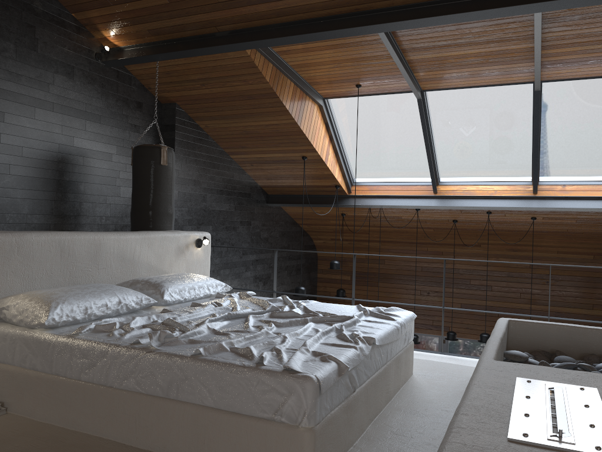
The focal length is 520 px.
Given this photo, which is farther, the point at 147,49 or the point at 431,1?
the point at 147,49

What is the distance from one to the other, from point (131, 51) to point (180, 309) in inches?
130

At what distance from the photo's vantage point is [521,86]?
238 inches

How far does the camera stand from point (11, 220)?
458 centimetres

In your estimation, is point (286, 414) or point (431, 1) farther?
point (431, 1)

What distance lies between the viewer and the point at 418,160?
7392 mm

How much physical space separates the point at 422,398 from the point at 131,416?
1655mm

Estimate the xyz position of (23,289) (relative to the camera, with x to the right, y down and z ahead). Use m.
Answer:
(-1.62, 0.37, 3.04)

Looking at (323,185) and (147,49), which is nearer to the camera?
(147,49)

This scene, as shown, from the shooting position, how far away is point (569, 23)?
180 inches

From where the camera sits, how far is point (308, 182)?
7.84 meters

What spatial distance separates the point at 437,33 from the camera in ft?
16.2

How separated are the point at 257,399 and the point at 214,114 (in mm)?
4915

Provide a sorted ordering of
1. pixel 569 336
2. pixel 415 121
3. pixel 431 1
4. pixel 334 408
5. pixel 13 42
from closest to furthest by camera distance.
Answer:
pixel 334 408
pixel 569 336
pixel 431 1
pixel 13 42
pixel 415 121

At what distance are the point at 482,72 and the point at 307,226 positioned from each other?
470 cm

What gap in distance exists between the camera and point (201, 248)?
4628 mm

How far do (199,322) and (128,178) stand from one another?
3.44 meters

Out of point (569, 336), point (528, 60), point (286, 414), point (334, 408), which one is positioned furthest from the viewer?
point (528, 60)

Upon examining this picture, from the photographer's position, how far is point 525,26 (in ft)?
15.4

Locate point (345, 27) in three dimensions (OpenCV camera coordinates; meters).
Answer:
(0.38, -1.67, 4.43)

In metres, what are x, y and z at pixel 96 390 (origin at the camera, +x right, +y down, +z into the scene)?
(-0.94, 0.76, 2.41)

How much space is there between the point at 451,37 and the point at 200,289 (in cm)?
336

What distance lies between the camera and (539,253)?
8696 millimetres
